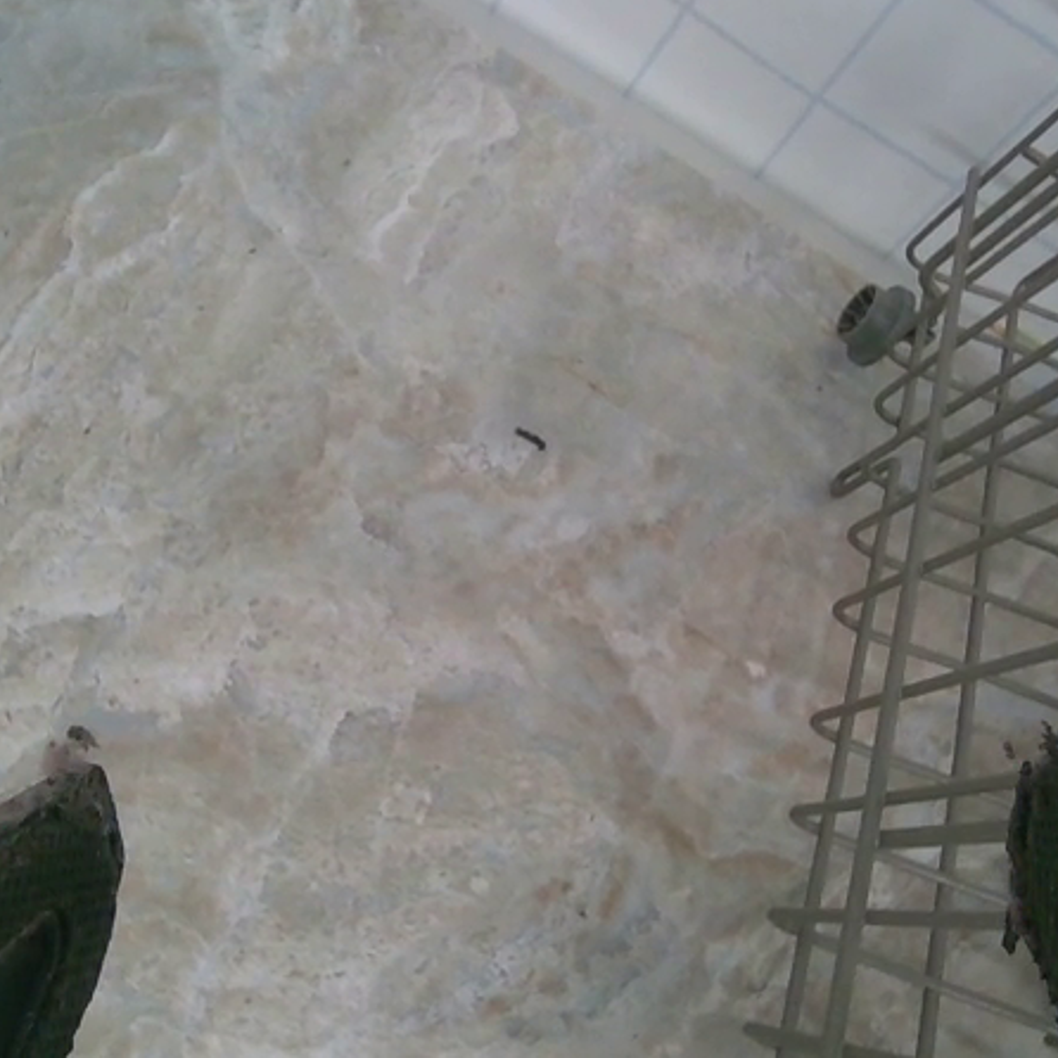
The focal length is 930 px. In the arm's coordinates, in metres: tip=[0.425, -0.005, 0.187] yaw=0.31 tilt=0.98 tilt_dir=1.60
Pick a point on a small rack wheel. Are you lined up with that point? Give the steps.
Small rack wheel: pixel (876, 316)
Spot straight below the gripper: (303, 887)
Offset right in the image ≈ 0.198 m
Offset up in the image ≈ 0.214 m
Image right, in the arm's axes = (cos(yaw), sin(yaw)) = (cos(0.31), sin(0.31)) = (0.952, 0.305)
Image up, in the arm's axes = (-sin(yaw), cos(yaw)) = (-0.305, 0.952)
Move = offset right × image right + offset up × image up = 0.198 × (0.952, 0.305) + 0.214 × (-0.305, 0.952) = (0.123, 0.264) m
Target = tip + move = (0.425, -0.005) + (0.123, 0.264) = (0.548, 0.259) m
Distance to move = √(0.123² + 0.264²) = 0.291 m
Lined up (within 0.02 m)? 0.291 ≥ 0.02, so no
